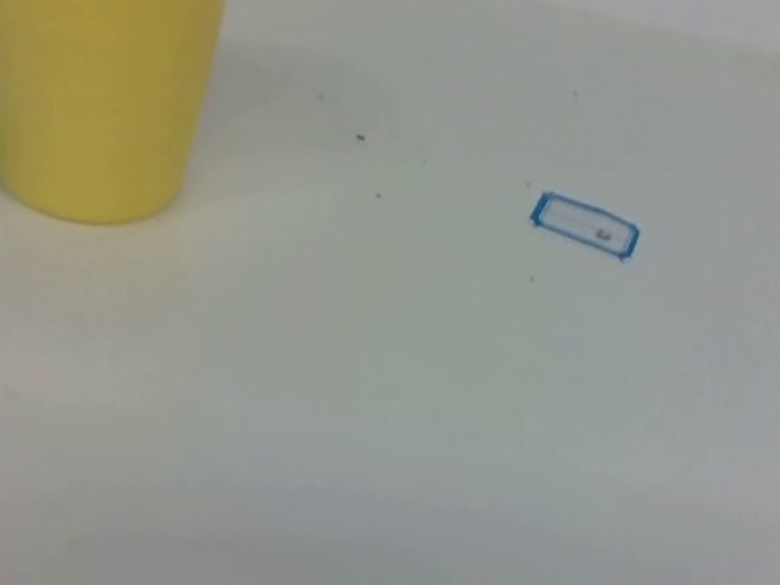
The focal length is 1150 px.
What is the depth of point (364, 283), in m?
0.343
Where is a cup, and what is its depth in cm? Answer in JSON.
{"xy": [98, 64], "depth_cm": 29.5}
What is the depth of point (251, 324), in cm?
32.0
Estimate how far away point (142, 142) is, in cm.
31.8
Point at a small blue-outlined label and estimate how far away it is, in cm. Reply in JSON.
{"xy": [584, 228], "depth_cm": 38.8}
